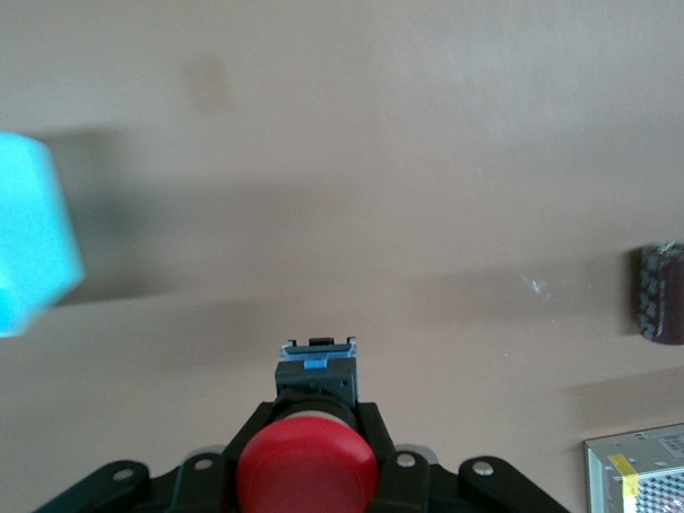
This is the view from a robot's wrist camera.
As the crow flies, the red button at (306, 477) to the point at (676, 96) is 0.305 metres.
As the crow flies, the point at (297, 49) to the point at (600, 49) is 0.180 metres.
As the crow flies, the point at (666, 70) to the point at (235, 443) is 0.311 metres.
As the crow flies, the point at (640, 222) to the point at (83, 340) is 0.392 metres.
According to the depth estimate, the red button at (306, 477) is 0.116 metres from the camera.
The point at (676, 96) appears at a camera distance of 0.265 metres.
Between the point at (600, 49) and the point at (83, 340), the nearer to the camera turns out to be the point at (600, 49).
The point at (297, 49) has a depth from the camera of 0.257 metres.
